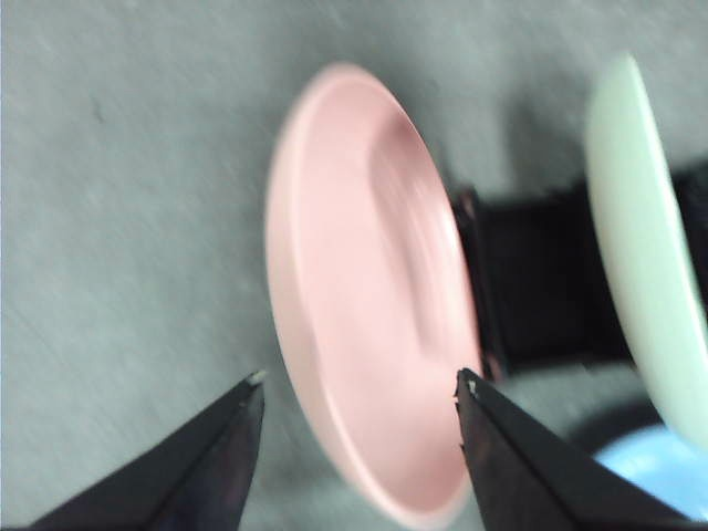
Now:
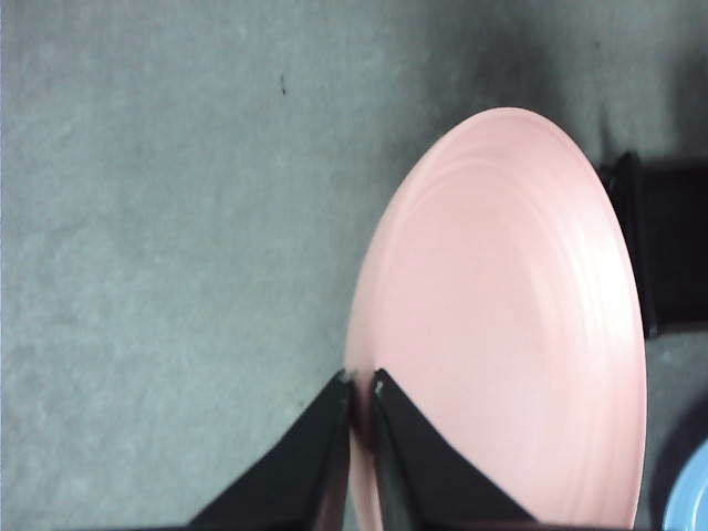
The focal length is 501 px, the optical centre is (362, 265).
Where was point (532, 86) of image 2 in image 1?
hidden
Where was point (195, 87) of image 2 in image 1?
out of view
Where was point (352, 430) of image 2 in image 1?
on the gripper
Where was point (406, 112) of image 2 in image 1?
[241, 141]
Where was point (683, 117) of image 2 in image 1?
[517, 156]
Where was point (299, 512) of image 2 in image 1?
on the gripper
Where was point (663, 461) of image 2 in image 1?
hidden
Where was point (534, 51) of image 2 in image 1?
hidden
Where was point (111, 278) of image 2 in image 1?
out of view
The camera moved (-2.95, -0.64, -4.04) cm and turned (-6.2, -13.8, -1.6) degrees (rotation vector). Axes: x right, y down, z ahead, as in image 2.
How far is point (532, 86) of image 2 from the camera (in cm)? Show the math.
Match in image 1: hidden, so can't triangulate
Depth ≈ 36.6 cm
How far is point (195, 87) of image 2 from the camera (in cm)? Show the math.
Match in image 1: out of view, so can't triangulate
Depth ≈ 41.1 cm
